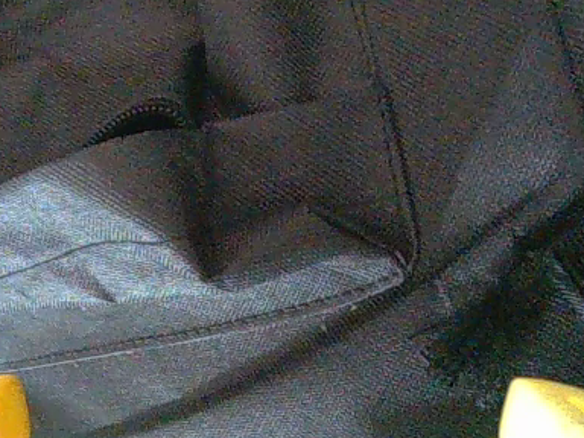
Along the camera's viewing axis, pixel column 564, row 432 is 7.9cm out.
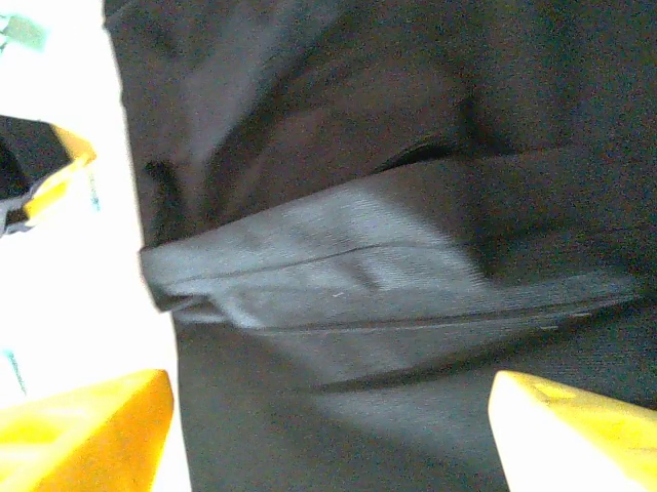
Along the camera's viewing axis, pixel column 528, row 222 is 11.7cm out.
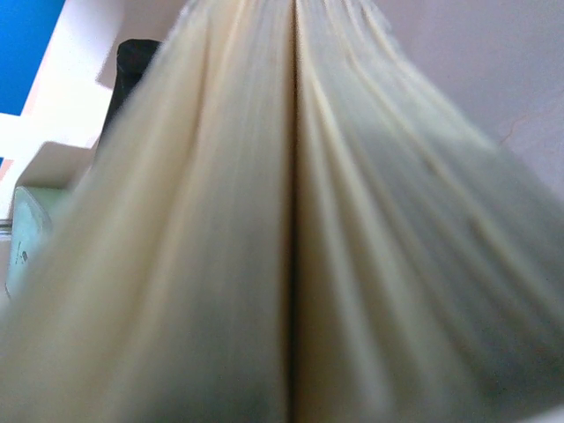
Along the camera's viewing axis, pixel column 89, row 123 is 64.7cm out.
